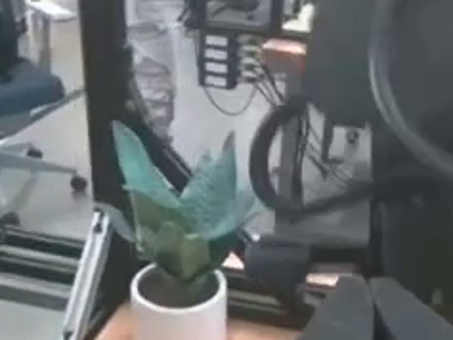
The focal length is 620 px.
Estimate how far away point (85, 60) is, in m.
0.609
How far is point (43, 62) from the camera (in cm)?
275.1
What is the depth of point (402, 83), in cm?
22.9
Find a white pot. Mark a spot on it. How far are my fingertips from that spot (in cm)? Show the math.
Where the fingertips would meet: at (365, 322), depth ≈ 10.9 cm
White pot: at (180, 335), depth ≈ 62.2 cm
Forward = object depth − fingertip depth = 62.2 − 10.9 = 51.3 cm
Right of the fingertips ≈ -13.5 cm
Down from the fingertips ≈ 10.1 cm
Distance = √(forward² + right² + down²) = √(51.3² + (-13.5)² + 10.1²) = 54.0 cm
